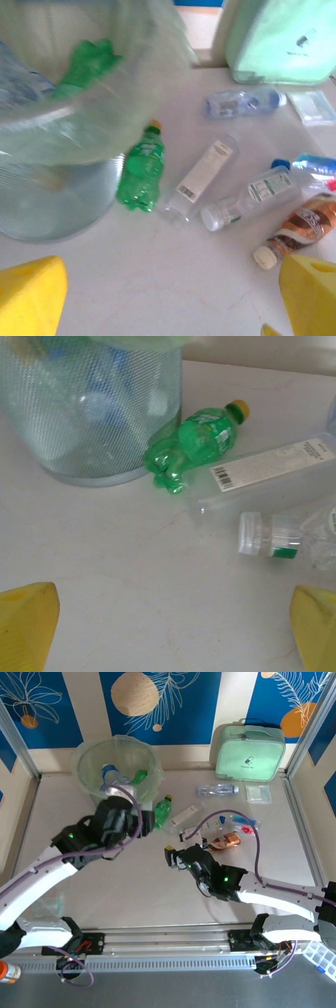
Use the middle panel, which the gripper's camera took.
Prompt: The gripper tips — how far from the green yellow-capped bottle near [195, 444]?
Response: ~24.4 cm

